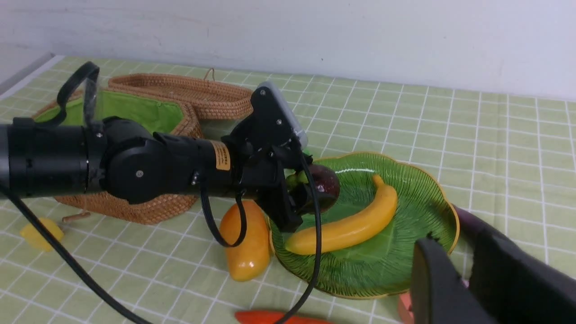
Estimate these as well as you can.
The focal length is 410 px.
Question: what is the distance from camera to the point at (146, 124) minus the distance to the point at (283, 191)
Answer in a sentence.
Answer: Depth difference is 0.279 m.

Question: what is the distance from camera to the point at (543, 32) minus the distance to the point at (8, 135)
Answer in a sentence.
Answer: Depth difference is 0.400 m.

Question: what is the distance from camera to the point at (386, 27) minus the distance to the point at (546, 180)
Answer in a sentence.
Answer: Depth difference is 0.163 m.

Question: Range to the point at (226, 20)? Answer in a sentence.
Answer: It's roughly 0.880 m from the lens.

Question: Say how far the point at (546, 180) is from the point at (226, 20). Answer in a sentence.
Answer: They're about 0.678 m apart.

